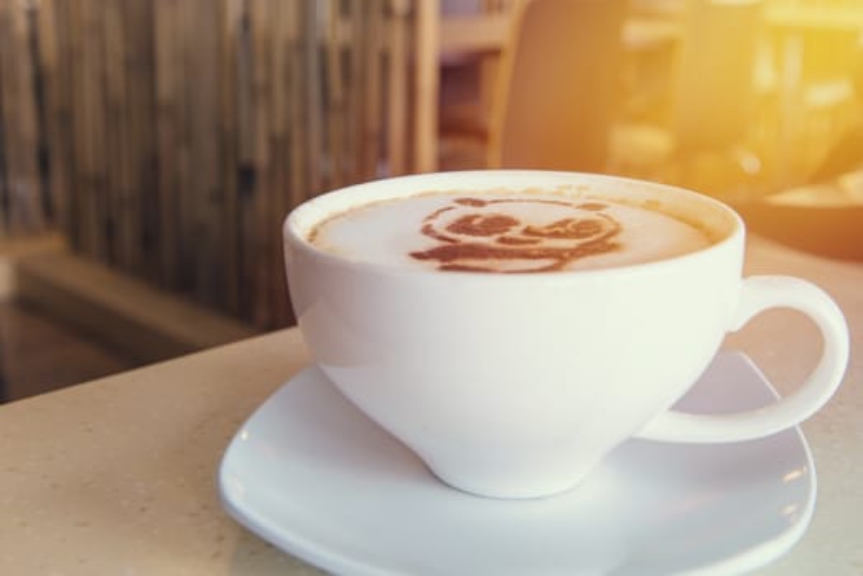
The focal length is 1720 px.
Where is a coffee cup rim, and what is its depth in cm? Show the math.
Position in the image: (513, 183)
Edge pixels: (292, 213), (737, 213)
Apparent size = 737 − 292 = 445 px
True size ≈ 11.0 cm
Depth = focal length × true size ÷ apparent size = 1720 × 11.0 ÷ 445 = 42.5 cm
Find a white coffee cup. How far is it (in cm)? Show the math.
Position in the image: (541, 339)
Edge pixels: (303, 329), (847, 349)
Apparent size = √((847 − 303)² + (349 − 329)²) = 544 px
True size ≈ 11.5 cm
Depth = focal length × true size ÷ apparent size = 1720 × 11.5 ÷ 544 = 36.4 cm
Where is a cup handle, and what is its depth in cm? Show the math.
Position in the image: (788, 405)
Edge pixels: (700, 441), (832, 300)
Apparent size = √((832 − 700)² + (441 − 300)²) = 193 px
True size ≈ 4.3 cm
Depth = focal length × true size ÷ apparent size = 1720 × 4.3 ÷ 193 = 38.3 cm
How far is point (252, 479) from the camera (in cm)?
38.5
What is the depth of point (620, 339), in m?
0.36
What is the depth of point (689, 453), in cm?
40.8
